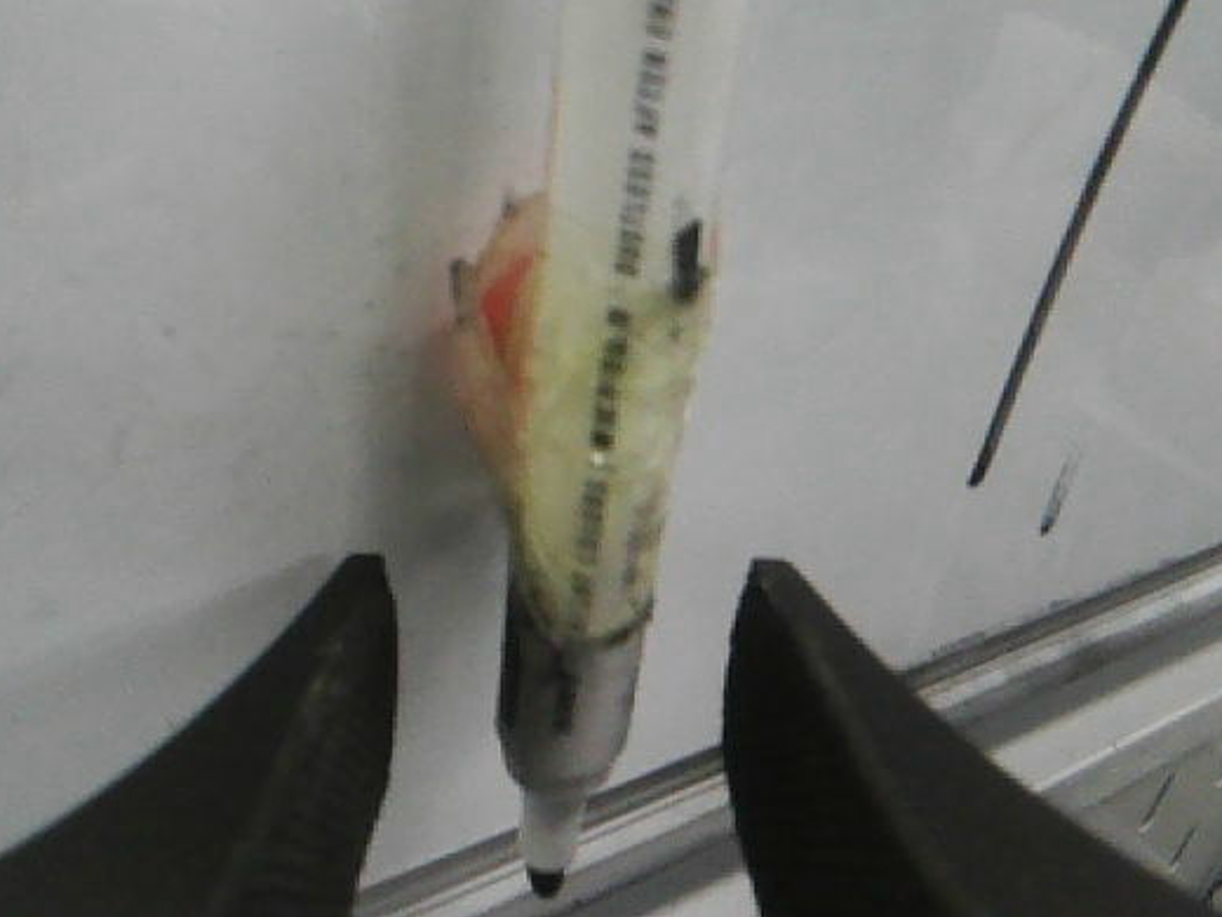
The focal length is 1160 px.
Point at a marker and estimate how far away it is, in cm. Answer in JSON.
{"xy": [583, 306], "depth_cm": 9.9}
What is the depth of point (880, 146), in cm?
14.1
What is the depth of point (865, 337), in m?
0.16
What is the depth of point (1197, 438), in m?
0.23
